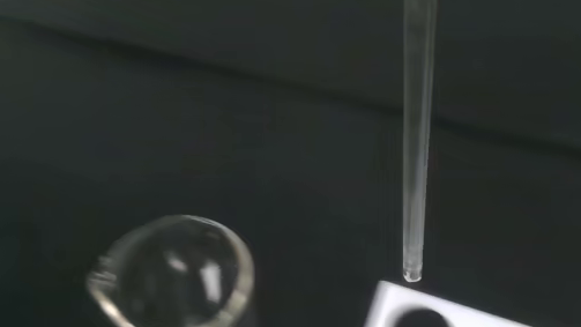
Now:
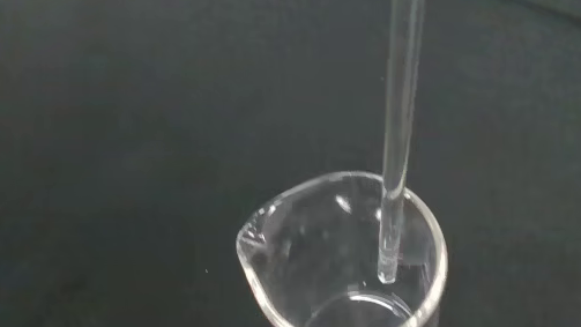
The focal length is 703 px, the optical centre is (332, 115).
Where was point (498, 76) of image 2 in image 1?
[290, 144]
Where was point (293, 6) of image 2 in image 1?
[117, 109]
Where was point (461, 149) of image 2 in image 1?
[267, 203]
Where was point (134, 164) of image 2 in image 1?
out of view
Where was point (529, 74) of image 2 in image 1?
[313, 140]
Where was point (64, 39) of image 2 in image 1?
out of view
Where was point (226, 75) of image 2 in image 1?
[63, 173]
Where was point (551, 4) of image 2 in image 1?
[324, 86]
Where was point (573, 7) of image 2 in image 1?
[340, 87]
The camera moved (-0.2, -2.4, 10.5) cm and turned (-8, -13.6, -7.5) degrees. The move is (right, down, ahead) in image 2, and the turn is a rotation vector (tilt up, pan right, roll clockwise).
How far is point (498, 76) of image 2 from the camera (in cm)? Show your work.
In image 1: (290, 144)
Lens distortion: small
With the camera's turn undone = (290, 144) rotated by (8, 13.6, 7.5) degrees = (461, 50)
Shift in x = 461 - 498 = -37 px
Pixels from centre = 461 - 332 = 129 px
Depth = (focal length * move right - pixels from centre * move ahead) / shift = (703 * (-0.2) - 129 * 10.5) / (-37) = (-140.6 - 1354.5) / (-37) = -1495.1 / (-37) = 40.4 cm
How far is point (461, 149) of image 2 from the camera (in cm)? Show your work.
In image 1: (267, 203)
Lens distortion: small
With the camera's turn undone = (267, 203) rotated by (8, 13.6, 7.5) degrees = (430, 106)
Shift in y = 106 - 149 = -43 px
Pixels from centre = 106 - 115 = -9 px
Depth = (focal length * move down - pixels from centre * move ahead) / shift = (703 * (-2.4) - (-9) * 10.5) / (-43) = (-1687.2 - (-94.5)) / (-43) = -1592.7 / (-43) = 37.0 cm
